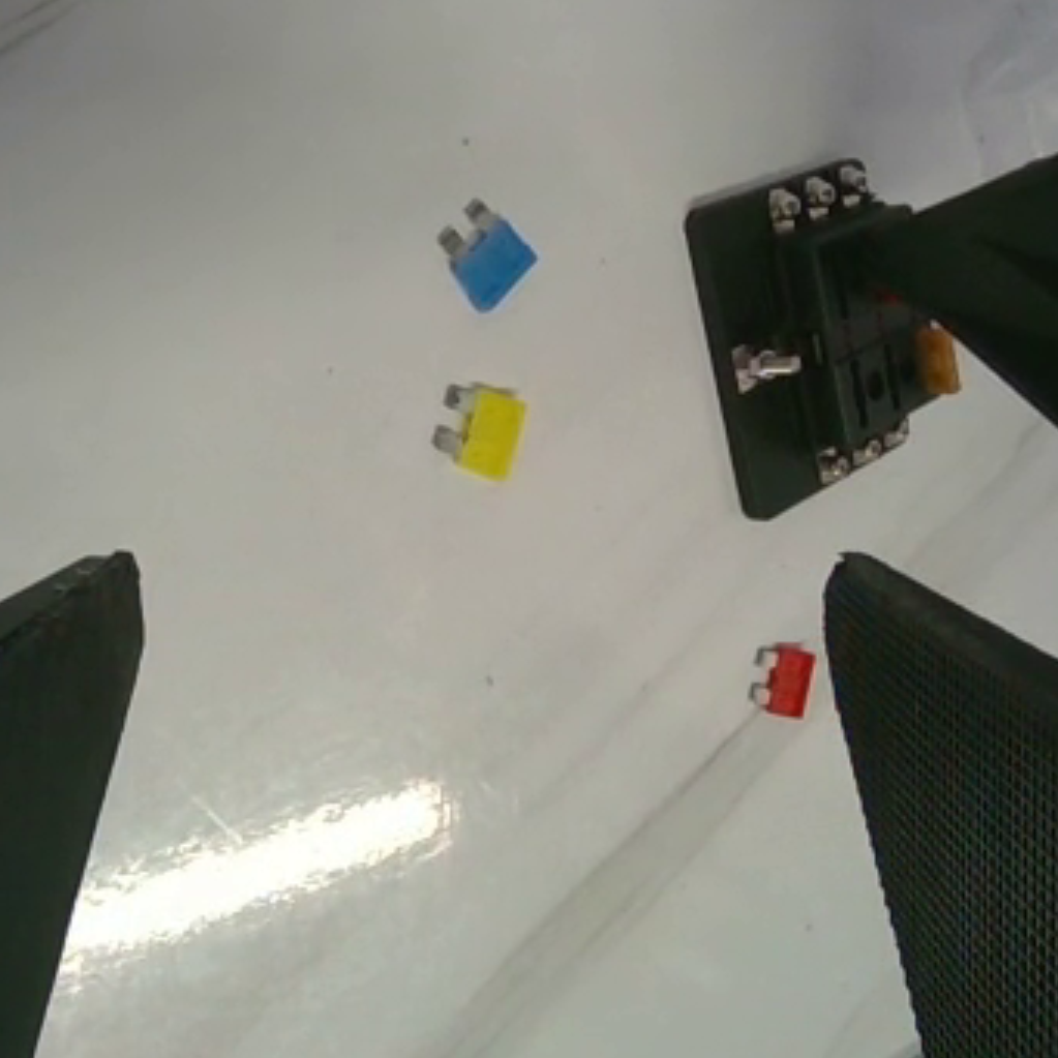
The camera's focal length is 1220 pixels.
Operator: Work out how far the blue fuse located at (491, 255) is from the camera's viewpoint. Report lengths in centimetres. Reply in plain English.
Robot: The z-distance from the camera to the blue fuse located at (491, 255) is 27.2 cm.
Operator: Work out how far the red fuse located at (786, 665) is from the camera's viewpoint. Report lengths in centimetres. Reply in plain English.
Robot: The z-distance from the camera to the red fuse located at (786, 665) is 33.9 cm.
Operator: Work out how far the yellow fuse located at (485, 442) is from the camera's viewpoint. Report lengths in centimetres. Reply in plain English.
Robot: The z-distance from the camera to the yellow fuse located at (485, 442) is 27.3 cm.
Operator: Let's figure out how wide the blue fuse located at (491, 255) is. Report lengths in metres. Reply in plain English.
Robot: In reality, the blue fuse located at (491, 255) is 0.019 m wide.
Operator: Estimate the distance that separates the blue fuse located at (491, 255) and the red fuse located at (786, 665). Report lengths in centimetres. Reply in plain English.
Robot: The direct distance between the blue fuse located at (491, 255) and the red fuse located at (786, 665) works out to 14.9 cm.
